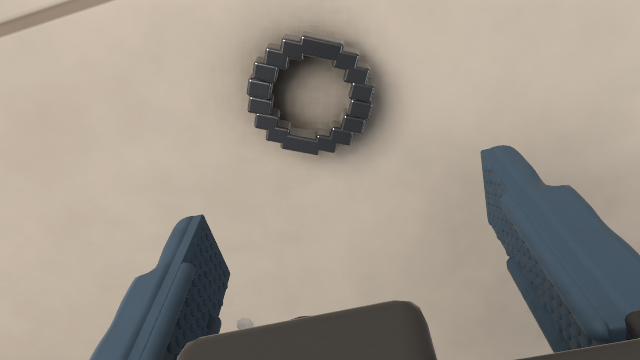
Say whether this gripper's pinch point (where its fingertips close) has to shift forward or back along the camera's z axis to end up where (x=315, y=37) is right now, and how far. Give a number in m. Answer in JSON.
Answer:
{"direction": "forward", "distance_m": 0.089}

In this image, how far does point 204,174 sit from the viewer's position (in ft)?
1.015

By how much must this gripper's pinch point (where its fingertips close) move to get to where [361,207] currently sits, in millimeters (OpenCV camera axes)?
(21, 7, 165)

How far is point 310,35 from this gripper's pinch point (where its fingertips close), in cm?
12.9

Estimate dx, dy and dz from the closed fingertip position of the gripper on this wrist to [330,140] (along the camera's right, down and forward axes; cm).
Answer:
(-0.3, -3.7, 11.7)

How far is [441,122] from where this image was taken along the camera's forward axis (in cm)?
29.1

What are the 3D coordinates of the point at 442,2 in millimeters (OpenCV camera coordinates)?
(69, -101, 256)

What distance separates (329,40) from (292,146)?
0.219 feet

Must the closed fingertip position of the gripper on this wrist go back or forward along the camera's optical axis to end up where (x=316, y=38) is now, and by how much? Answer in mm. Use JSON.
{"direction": "forward", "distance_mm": 88}

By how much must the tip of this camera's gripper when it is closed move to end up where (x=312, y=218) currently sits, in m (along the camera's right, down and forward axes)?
(-0.014, 0.015, 0.170)

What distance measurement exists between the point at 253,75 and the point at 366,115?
69 millimetres

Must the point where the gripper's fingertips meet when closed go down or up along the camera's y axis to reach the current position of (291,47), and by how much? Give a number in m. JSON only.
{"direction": "up", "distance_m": 0.085}

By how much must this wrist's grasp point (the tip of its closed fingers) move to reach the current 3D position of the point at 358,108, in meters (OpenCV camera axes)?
(0.014, -0.055, 0.107)

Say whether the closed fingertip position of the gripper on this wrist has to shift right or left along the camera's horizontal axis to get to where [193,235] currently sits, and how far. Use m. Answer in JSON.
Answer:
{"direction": "left", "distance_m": 0.050}

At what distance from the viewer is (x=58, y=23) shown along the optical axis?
261mm

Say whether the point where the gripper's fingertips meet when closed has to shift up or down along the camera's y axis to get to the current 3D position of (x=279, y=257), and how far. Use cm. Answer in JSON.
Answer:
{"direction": "down", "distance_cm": 4.7}

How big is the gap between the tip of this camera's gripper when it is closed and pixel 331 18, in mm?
147

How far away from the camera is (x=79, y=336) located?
386 mm

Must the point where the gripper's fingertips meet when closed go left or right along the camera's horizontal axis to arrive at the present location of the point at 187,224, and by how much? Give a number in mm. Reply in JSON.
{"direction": "left", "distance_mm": 53}
